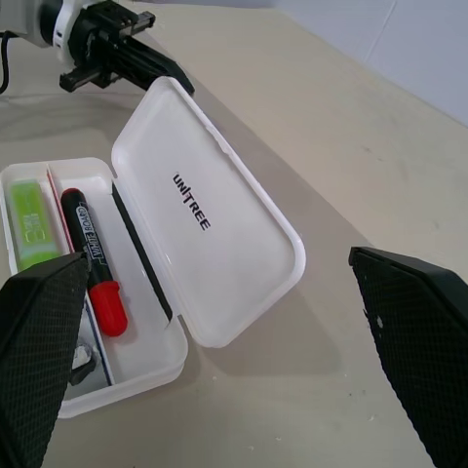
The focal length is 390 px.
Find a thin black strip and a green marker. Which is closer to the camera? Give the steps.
Thin black strip: pixel (130, 226), depth ~ 29.9 cm
Green marker: pixel (36, 246), depth ~ 26.0 cm
Comparison: 26.0 < 29.9
Closer to the camera: green marker
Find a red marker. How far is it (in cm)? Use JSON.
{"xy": [103, 290], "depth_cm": 24.5}
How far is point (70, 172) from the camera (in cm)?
33.0
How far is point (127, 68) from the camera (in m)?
0.33
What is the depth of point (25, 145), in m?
0.35
